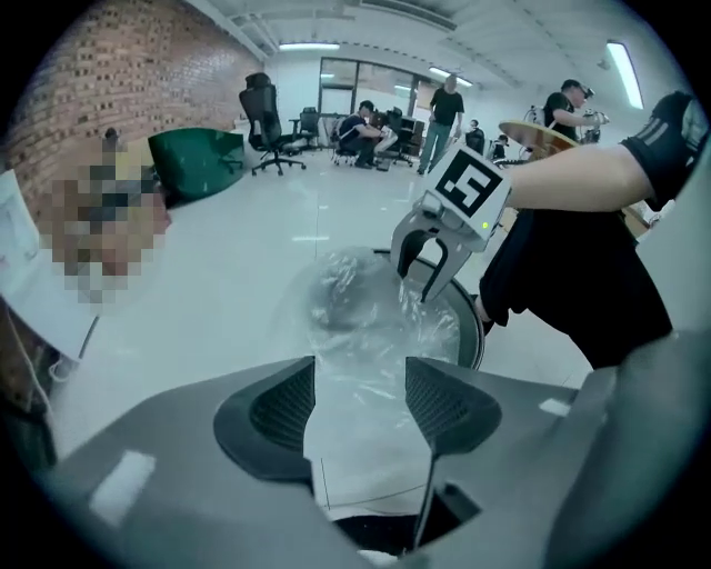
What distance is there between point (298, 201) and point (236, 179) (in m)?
1.162

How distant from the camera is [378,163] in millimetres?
2415

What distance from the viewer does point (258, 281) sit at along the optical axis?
0.588 m

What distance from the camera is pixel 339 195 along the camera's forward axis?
4.324 ft

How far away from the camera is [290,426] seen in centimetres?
6.6

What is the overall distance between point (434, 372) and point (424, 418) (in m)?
0.030

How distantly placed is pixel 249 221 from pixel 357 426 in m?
1.122

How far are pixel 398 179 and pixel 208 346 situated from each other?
2451 mm

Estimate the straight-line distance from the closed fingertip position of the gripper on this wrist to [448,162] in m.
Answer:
0.189

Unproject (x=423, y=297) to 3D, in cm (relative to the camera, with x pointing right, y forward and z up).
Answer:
(9.2, 22.9, -2.6)

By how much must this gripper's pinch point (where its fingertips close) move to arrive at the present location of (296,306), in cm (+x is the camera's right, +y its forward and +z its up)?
(-21.9, 42.9, -3.8)

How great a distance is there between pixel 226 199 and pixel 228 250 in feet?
2.831

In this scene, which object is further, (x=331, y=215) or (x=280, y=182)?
(x=280, y=182)

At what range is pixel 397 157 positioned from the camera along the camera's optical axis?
3.185m

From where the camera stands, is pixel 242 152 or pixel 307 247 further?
pixel 242 152

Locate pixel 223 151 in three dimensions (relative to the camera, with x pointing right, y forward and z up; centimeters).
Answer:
(-135.8, 116.3, 128.3)

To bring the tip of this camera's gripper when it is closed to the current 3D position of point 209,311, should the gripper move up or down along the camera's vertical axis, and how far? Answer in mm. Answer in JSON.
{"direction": "down", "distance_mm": 61}

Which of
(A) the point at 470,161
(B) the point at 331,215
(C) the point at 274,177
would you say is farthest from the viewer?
(C) the point at 274,177

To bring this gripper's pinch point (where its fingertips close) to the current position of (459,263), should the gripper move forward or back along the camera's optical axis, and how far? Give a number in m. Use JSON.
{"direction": "forward", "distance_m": 0.078}

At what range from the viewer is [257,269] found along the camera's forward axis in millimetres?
631

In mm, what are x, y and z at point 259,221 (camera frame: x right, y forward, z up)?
(-601, 898, 347)

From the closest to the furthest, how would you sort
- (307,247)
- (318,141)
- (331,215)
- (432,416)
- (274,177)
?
1. (432,416)
2. (307,247)
3. (331,215)
4. (274,177)
5. (318,141)

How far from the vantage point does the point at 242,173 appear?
5.371 ft

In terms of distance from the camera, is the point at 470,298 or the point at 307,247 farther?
the point at 307,247

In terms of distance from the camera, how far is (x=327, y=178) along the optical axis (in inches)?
66.12

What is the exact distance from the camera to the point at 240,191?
1.273 meters

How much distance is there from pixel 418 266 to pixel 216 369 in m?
0.581
